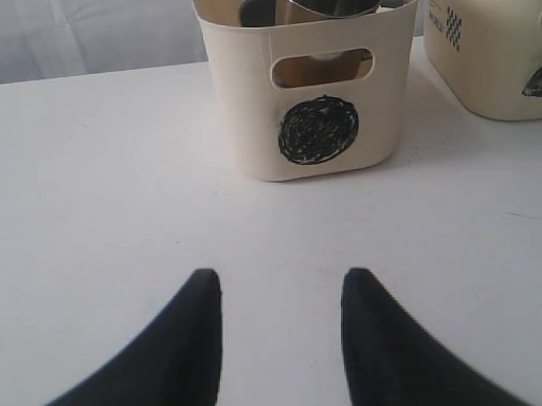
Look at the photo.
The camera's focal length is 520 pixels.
- How much depth separates the spot at 308,334 from the spot at 270,257? Give it in inches. Tell me briefly.
- About 2.6 inches.
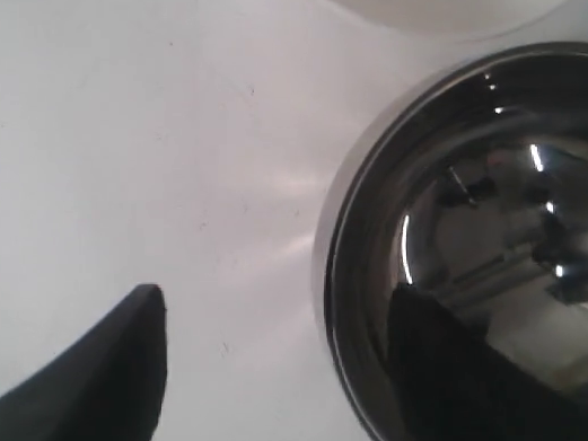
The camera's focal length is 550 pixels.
- How much depth separates the spot at 462,414 from the spot at 45,67? Give it in inches. Tell me briefly.
- About 3.5 inches.
